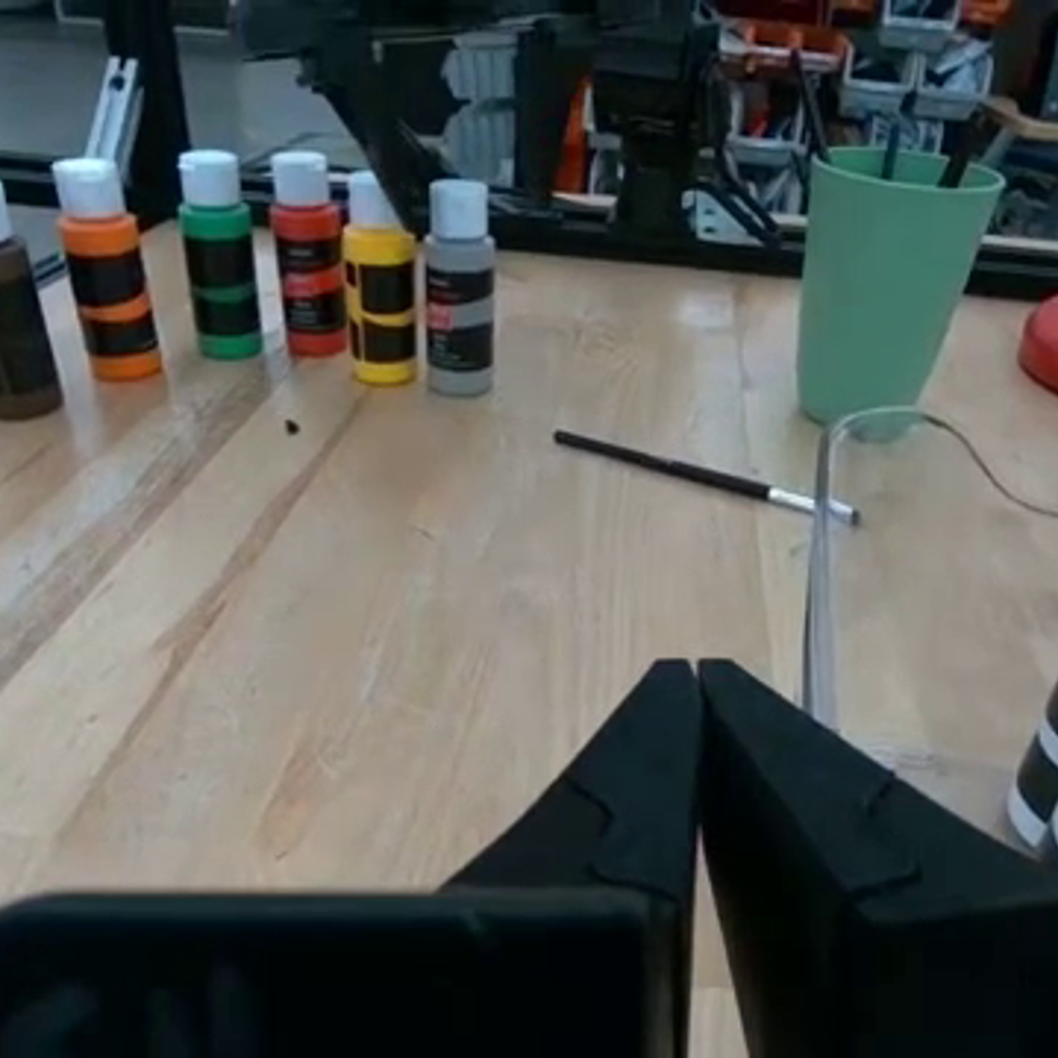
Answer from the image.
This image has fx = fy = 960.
Would the green cup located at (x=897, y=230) sit on the left once the photo is rotated through 180 degrees?
Options: no | yes
yes
From the camera's view, which way should the grey-labelled bottle located at (x=459, y=248) not be slid if it is meant to get closer to the green cup sideways: right or left?
Options: left | right
left
